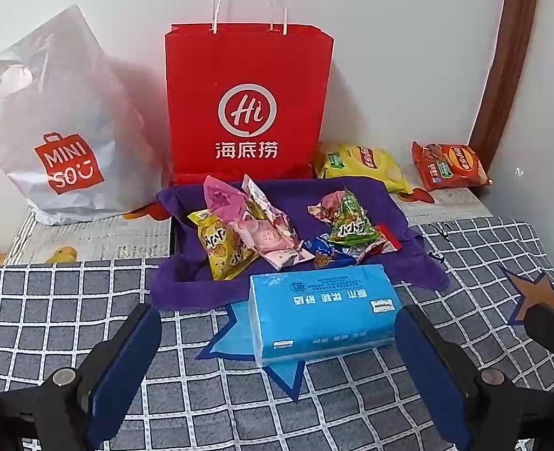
estimated depth of the red paper bag located at (249, 101): 45 cm
est. distance the grey plastic bag located at (62, 128) to the yellow packet located at (224, 246): 27 cm
farther item, the purple cloth-lined tray located at (397, 215) vs the green packet located at (351, 223): the purple cloth-lined tray
